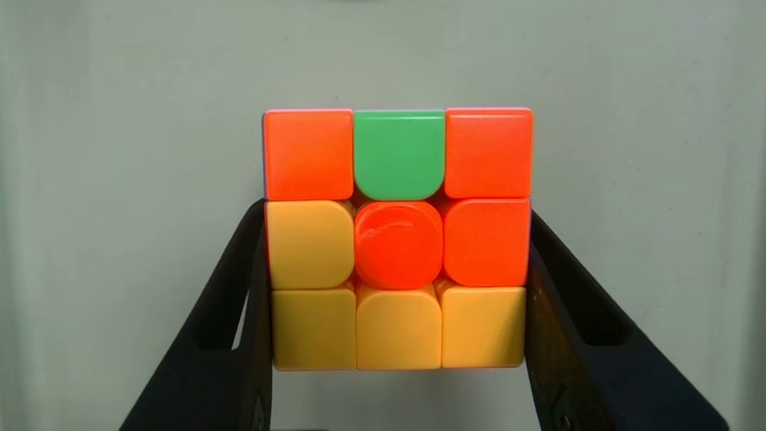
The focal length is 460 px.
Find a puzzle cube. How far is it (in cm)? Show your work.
Position in the image: (482, 310)
Endpoints: (442, 323), (524, 323)
Size in pixels = 524 - 442 = 82 px
Actual size ≈ 1.9 cm
Depth = focal length · actual size / size in pixels = 460 · 1.9 / 82 = 10.7 cm
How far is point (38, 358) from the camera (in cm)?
18.1
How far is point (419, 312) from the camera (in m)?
0.107
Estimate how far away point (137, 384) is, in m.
0.177
